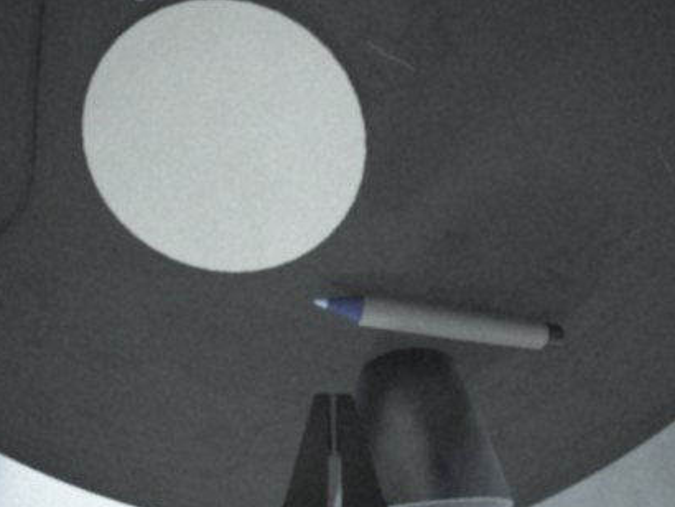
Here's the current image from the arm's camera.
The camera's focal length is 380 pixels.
the depth at the point at (121, 269) (inches)? Answer in a sentence.
=> The point at (121, 269) appears at a camera distance of 6 inches.
Which lies at a shorter distance from the camera: the cup seen at (427, 443) or the point at (558, 451)? Answer in a sentence.
=> Looking at the cup seen at (427, 443) and the point at (558, 451), what sits nearer the lens is the cup seen at (427, 443).
Compare the depth of the marker seen at (445, 321) and the coaster seen at (224, 135). Which is farther? Answer in a sentence.
=> For the marker seen at (445, 321) versus the coaster seen at (224, 135), the deeper object is the marker.
Check: the point at (371, 246) nearer than 7.5 inches to camera?
=> Yes.
Give me the depth of the point at (499, 330). Answer in inches. Answer in a sentence.
=> From the viewpoint of this photo, the point at (499, 330) is 6 inches away.
the depth at the point at (656, 351) (inches)? Tell me briefly.
=> The depth of the point at (656, 351) is 7 inches.
From the coaster seen at (224, 135), how far is the cup seen at (427, 443) (inches)? Answer in a sentence.
=> Between the coaster seen at (224, 135) and the cup seen at (427, 443), the distance is 5 inches.
